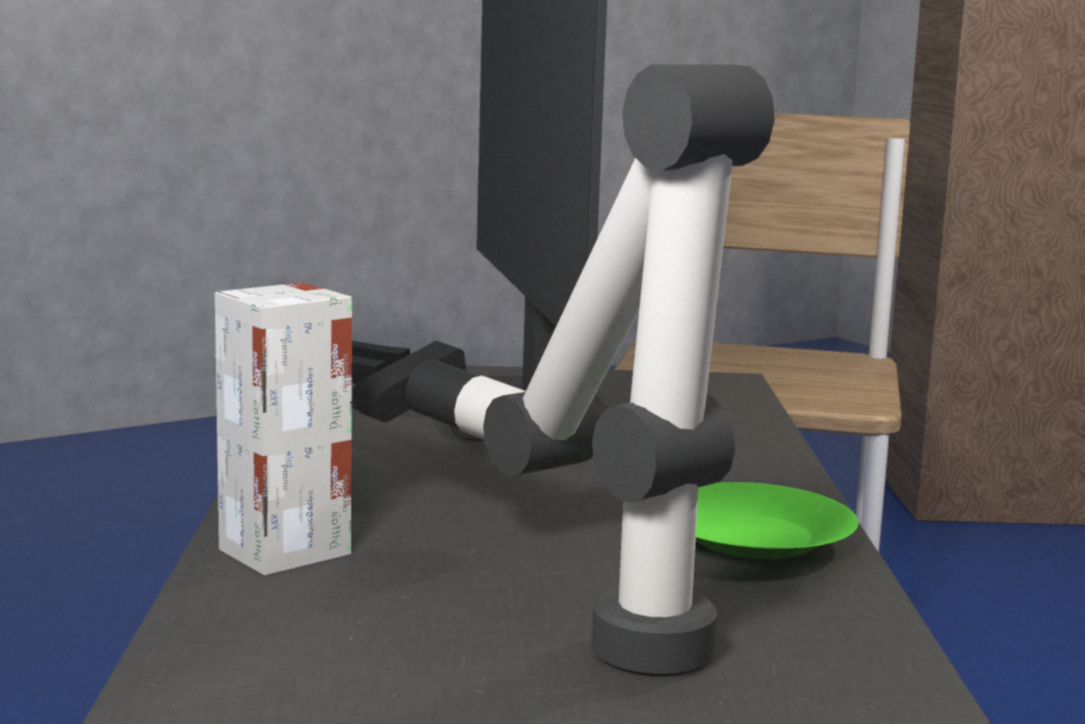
In this image, the depth of the monitor at pixel (540, 156) is roughly 1.5 metres.
Of point (212, 2) and the plate at pixel (768, 520), the shallower in depth is the plate at pixel (768, 520).
The distance from the monitor at pixel (540, 156) to the plate at pixel (768, 520) is 0.4 metres.
The 3D distance between the box at pixel (284, 425) and point (581, 86) comes to 0.4 metres.
